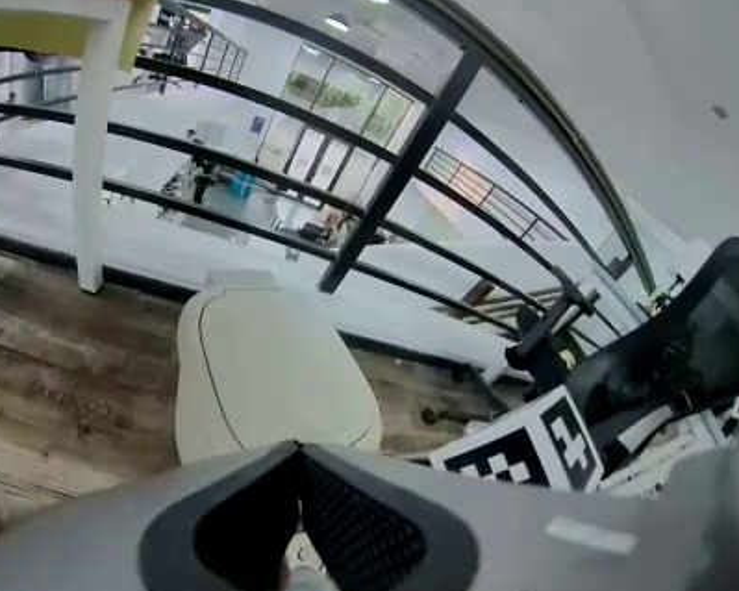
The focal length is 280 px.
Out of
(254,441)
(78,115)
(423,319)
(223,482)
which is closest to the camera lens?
(223,482)

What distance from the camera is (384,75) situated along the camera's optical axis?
1.925 ft

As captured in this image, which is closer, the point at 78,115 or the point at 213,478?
the point at 213,478

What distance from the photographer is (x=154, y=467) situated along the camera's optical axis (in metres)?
0.399

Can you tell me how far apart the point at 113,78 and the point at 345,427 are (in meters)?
0.719

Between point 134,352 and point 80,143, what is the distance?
1.656ft

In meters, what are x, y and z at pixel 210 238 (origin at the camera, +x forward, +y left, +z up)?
(0.853, 0.541, 0.208)

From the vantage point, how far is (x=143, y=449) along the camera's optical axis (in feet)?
1.339

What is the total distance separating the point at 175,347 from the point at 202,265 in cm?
27.5

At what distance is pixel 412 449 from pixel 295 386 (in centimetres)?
72.4

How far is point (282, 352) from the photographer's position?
315 mm

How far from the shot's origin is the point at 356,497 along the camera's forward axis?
0.071 meters

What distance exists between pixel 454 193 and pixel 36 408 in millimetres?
1222

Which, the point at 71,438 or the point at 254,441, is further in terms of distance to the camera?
the point at 71,438

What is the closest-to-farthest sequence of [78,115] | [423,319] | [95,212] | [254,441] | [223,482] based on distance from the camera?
[223,482] → [254,441] → [78,115] → [95,212] → [423,319]

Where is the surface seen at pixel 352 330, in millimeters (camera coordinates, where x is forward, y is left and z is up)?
(960, 54, -120)

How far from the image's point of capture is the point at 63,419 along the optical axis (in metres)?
0.325

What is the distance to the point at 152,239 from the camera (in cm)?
69.4

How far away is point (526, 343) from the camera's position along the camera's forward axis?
0.872 m

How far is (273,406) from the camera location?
0.863 ft

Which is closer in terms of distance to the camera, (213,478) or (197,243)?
(213,478)

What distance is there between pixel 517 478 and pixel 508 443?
0.061 ft

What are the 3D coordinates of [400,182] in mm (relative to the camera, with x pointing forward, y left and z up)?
(775, -96, 313)
